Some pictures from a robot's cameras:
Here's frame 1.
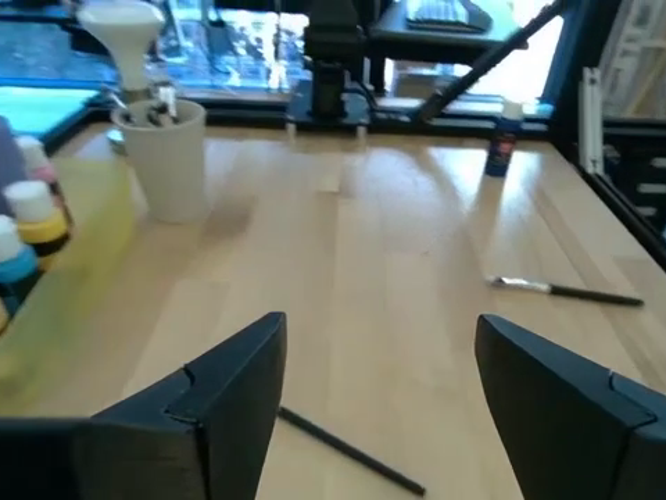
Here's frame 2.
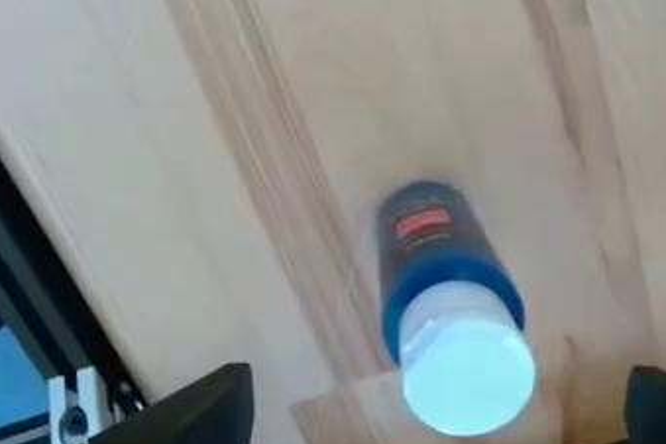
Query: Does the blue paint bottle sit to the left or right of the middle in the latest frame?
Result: Right
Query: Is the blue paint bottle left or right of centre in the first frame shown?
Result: Left
